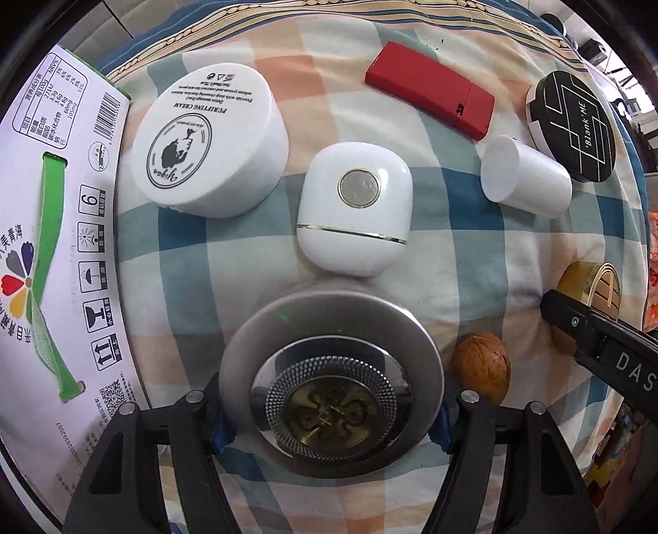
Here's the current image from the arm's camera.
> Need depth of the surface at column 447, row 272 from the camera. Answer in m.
approximately 0.111 m
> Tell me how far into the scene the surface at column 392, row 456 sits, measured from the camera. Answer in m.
approximately 0.074 m
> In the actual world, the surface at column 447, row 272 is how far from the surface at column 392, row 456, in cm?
approximately 8.4 cm
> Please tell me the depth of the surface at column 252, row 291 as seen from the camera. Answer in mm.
approximately 110 mm
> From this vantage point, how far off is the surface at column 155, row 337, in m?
approximately 0.113 m
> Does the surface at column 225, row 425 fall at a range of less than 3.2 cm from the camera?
no
